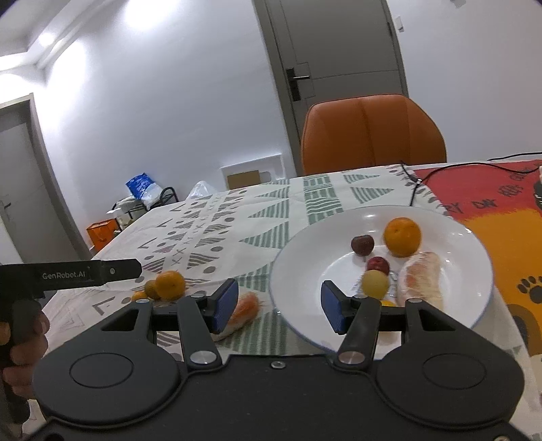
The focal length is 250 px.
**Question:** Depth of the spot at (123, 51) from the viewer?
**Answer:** About 1.429 meters.

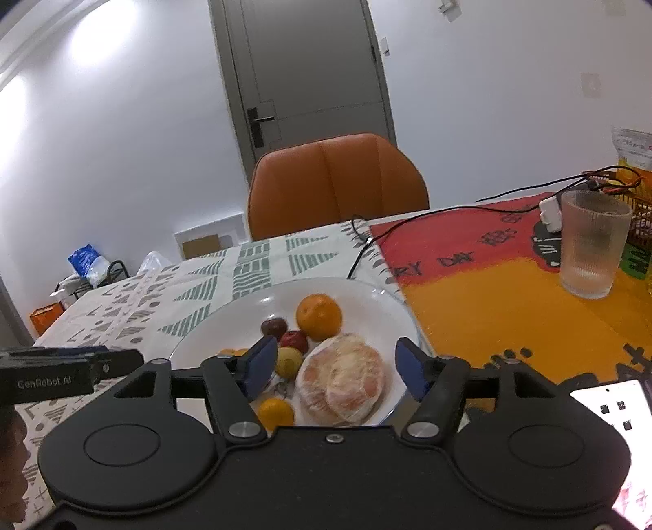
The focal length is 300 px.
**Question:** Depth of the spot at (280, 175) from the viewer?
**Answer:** About 0.758 meters.

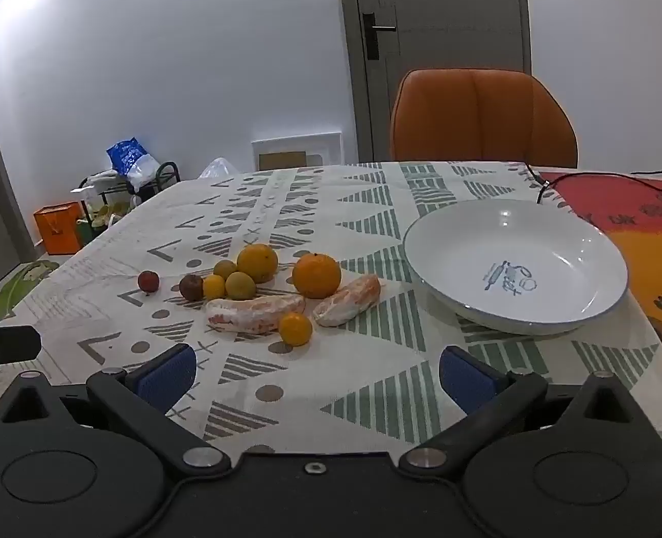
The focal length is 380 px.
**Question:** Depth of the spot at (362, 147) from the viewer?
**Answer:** About 1.805 meters.

